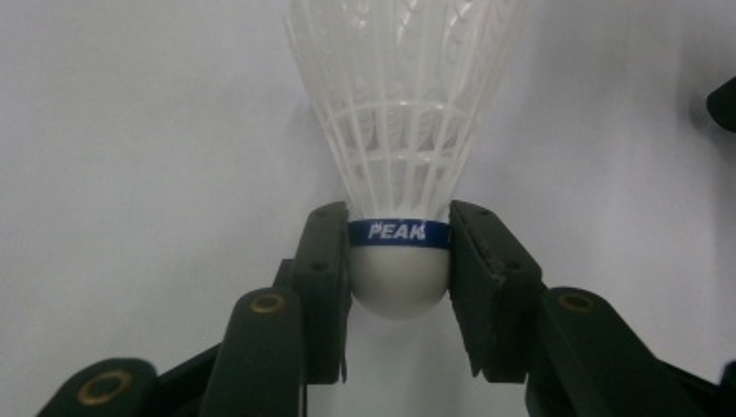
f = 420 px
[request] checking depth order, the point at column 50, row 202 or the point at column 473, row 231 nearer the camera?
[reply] the point at column 473, row 231
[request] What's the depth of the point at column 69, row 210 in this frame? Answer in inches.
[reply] approximately 4.4 inches
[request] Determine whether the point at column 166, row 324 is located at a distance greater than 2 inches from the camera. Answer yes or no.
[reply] yes
